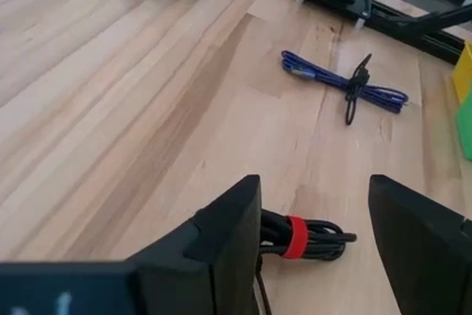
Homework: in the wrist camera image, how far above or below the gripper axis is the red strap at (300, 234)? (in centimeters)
down by 10.3 cm
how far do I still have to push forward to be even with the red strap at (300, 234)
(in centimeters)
12.1 cm
